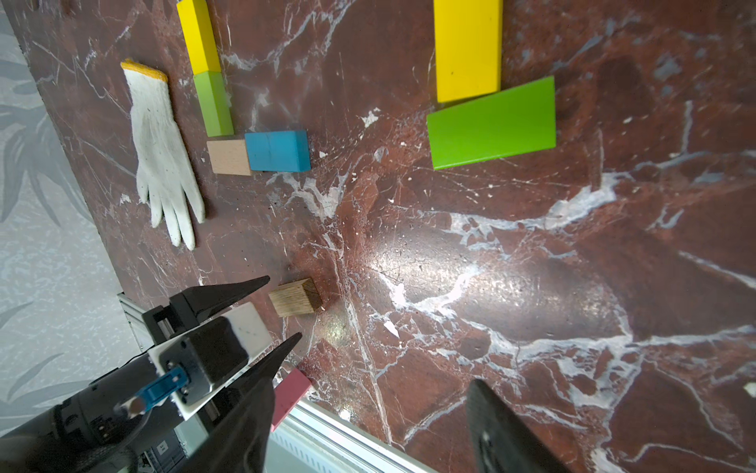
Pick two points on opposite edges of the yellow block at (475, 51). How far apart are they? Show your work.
Actual size ≈ 3.2 cm
Opposite edges: (435, 51), (501, 51)
Size in pixels = 501 - 435 = 66 px
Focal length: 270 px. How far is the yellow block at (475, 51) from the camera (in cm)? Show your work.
Depth = focal length × actual size / size in pixels = 270 × 3.2 / 66 = 13.1 cm
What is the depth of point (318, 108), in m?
0.202
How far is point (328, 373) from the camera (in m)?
0.308
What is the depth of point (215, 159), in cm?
26.3
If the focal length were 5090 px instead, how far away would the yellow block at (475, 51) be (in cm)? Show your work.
Depth = focal length × actual size / size in pixels = 5090 × 3.2 / 66 = 246.8 cm
